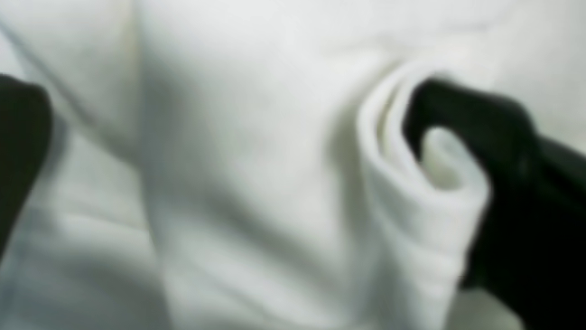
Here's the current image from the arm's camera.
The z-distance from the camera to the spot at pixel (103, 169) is 14 cm.
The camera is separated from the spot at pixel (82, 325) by 15 cm.
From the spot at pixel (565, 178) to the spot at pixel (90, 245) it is 12 cm.
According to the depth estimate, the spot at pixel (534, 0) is 14 cm from the camera.
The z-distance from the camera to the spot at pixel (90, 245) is 14 cm.
